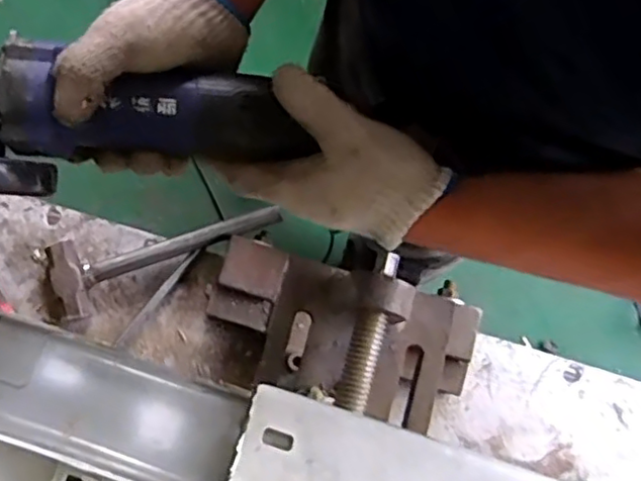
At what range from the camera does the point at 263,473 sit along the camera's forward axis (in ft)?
1.380

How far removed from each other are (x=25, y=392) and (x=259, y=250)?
17.98 inches

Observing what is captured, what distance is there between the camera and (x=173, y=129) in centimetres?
41.2

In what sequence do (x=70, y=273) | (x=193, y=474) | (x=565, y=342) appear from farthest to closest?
1. (x=565, y=342)
2. (x=70, y=273)
3. (x=193, y=474)

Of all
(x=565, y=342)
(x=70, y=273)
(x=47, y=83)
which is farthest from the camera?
(x=565, y=342)

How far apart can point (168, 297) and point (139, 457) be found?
46.8 centimetres

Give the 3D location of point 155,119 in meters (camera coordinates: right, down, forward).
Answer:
(-0.106, -0.077, 0.407)

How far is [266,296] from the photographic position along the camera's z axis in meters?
0.834

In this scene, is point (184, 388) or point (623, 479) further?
point (623, 479)

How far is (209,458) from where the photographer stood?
1.384 ft

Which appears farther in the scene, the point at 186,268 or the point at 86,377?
the point at 186,268

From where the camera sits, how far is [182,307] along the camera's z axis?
87.5 cm

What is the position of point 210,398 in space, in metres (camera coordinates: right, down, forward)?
(-0.074, 0.105, 0.435)

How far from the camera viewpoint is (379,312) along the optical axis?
60.1cm

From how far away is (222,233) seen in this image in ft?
2.838

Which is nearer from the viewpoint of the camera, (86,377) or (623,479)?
(86,377)

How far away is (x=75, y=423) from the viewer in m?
0.417

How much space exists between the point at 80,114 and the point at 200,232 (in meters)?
0.486

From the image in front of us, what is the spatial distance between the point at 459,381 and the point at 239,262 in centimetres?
32.1

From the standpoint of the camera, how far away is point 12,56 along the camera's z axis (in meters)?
0.379

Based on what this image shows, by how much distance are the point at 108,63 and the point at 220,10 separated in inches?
3.22

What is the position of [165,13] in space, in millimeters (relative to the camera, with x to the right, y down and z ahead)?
(-96, -141, 391)

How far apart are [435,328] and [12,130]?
44.1 cm
